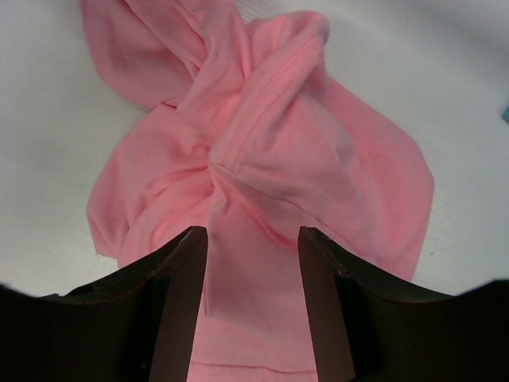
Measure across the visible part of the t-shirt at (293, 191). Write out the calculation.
Physical size ≈ 24.1 cm
Edges: (92, 191), (433, 191)
Size in pixels = 433 - 92 = 341 px
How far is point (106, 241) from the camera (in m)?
0.226
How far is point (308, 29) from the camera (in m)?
0.164
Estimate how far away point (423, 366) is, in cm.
4.8
